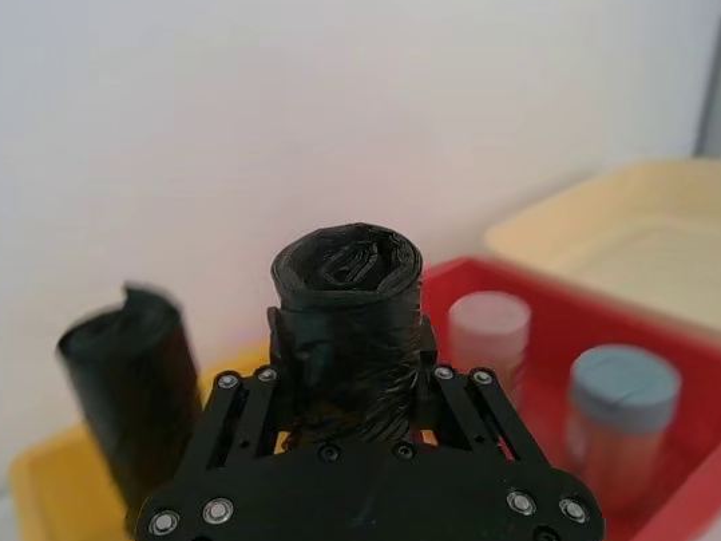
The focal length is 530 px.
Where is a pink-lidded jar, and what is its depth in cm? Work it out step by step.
Pixel: (488, 322)
Endpoints: (450, 341), (524, 350)
Size in pixels = sqrt((524 - 450)^2 + (350 - 341)^2) = 75 px
Real size: about 4.4 cm
Distance = focal length * real size / size in pixels = 530 * 4.4 / 75 = 31.1 cm
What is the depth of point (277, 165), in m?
0.378
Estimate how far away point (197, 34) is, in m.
0.315
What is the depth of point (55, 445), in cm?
28.1
